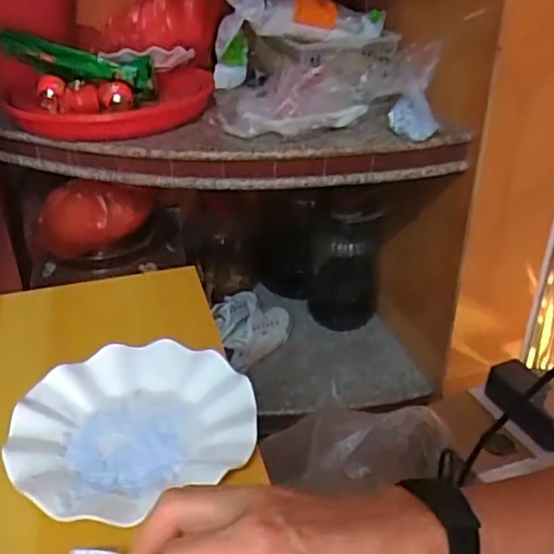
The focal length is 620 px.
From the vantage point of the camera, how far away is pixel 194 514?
12.89 inches

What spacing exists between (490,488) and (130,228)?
95.1cm

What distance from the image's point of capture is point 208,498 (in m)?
0.330

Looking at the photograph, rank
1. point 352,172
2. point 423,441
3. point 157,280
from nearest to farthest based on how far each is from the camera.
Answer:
point 157,280
point 423,441
point 352,172

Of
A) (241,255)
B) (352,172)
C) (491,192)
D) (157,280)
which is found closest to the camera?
(157,280)

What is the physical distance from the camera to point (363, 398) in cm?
122.9

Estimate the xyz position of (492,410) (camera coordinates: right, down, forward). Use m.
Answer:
(0.315, 0.195, 0.907)

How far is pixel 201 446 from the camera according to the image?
47.8cm

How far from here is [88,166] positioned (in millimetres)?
1019

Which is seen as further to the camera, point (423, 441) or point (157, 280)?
point (423, 441)

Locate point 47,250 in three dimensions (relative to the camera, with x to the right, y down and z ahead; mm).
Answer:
(-445, -51, 1211)

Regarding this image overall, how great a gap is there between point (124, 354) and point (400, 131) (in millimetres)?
590

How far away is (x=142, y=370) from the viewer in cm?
54.9

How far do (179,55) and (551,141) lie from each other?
655 millimetres

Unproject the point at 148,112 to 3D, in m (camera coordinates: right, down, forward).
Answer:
(-0.200, -0.256, 0.965)

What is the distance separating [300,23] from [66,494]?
84.7cm

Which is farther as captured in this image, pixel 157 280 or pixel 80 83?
pixel 80 83

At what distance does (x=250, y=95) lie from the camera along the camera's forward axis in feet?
3.395

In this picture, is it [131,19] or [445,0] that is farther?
[131,19]

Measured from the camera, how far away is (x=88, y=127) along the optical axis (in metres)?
0.958

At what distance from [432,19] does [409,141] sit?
27.5 cm

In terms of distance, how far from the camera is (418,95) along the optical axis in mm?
958

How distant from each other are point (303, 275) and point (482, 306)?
427 millimetres
